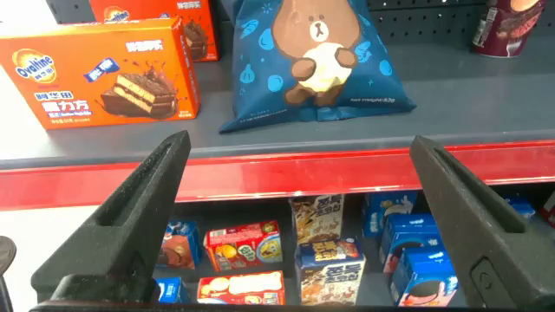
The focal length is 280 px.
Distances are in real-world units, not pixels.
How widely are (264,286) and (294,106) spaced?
298 mm

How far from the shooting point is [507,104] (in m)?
0.315

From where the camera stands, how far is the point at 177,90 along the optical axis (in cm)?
29.0

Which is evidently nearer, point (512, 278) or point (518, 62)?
point (512, 278)

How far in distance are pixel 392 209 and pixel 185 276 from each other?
410 millimetres

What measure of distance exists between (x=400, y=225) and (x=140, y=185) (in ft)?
1.622

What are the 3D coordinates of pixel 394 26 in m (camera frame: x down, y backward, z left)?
(-0.228, -0.479, -0.198)

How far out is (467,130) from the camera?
272mm

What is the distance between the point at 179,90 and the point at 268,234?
293mm

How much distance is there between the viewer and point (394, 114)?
29.4cm

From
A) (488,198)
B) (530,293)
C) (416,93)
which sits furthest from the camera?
(416,93)

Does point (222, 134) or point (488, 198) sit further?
point (222, 134)

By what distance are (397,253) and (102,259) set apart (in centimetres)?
51.7

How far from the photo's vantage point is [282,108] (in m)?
0.270

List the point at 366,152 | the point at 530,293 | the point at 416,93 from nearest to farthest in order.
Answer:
the point at 530,293 < the point at 366,152 < the point at 416,93

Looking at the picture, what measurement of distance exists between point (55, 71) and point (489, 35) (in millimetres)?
554

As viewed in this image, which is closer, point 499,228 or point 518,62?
point 499,228

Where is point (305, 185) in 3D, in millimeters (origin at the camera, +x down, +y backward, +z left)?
(22, -256, -25)

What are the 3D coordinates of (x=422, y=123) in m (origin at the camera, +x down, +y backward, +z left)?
(-0.037, -0.282, -0.145)

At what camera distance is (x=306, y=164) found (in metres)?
0.248

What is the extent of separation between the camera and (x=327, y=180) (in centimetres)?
25.5

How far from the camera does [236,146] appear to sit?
260mm

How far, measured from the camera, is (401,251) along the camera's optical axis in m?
0.493
